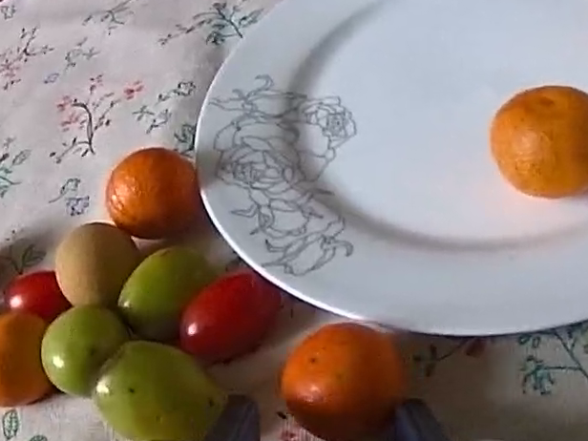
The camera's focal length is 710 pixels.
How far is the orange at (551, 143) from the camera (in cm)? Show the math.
True span ≈ 3.1 cm
Edge pixels: (551, 86), (551, 198)
Span in the image = 198 − 86 = 112 px
Distance from the camera = focal length × true span / span in the image = 710 × 3.1 / 112 = 19.7 cm
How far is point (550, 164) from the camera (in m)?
0.18
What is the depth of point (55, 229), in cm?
27.0
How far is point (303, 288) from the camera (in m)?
0.20
